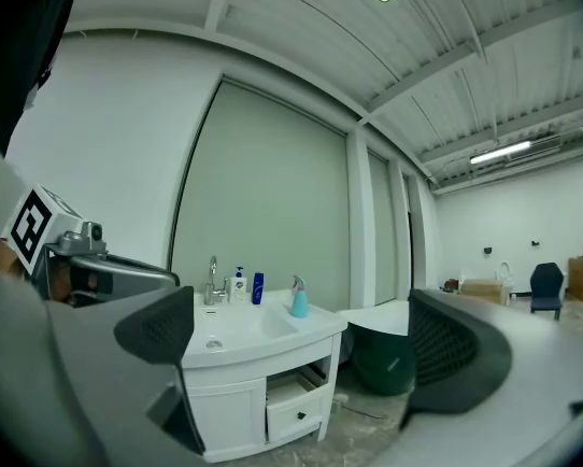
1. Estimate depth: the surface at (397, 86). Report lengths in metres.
1.152m
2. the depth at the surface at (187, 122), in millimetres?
772mm
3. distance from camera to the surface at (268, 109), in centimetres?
127.2cm
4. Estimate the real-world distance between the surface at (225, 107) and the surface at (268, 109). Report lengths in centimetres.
41.6cm
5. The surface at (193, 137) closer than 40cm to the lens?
no
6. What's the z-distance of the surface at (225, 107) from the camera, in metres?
1.063m
